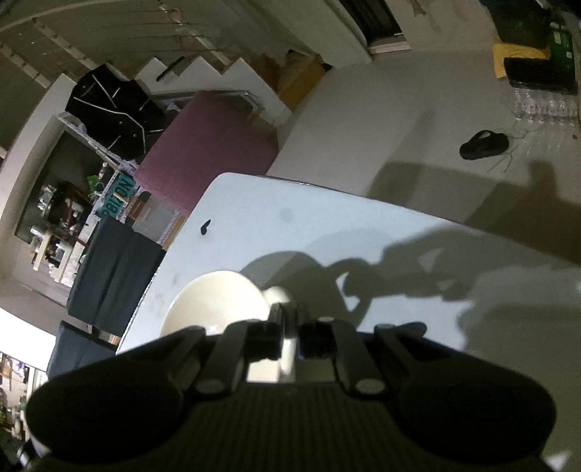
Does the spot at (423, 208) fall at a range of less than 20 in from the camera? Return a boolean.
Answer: false
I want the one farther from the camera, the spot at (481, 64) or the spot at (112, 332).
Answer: the spot at (481, 64)
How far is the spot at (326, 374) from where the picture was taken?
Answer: 6.3 in
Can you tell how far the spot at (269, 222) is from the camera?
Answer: 11.2 in
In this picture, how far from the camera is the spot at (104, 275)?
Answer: 27.8 in
